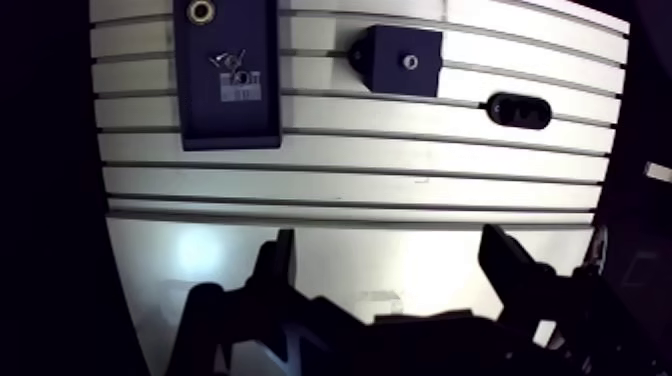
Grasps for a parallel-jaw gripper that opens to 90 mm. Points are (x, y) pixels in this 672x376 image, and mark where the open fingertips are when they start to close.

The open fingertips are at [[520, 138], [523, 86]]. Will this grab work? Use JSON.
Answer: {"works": true}

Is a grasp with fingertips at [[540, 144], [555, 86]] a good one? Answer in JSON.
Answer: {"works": false, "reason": "slips"}

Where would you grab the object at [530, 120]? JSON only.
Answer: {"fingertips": [[520, 133], [525, 90]]}

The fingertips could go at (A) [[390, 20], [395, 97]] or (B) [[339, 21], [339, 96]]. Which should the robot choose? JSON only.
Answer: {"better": "A", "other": "misses"}

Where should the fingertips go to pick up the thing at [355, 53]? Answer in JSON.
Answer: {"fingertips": [[391, 98], [395, 20]]}

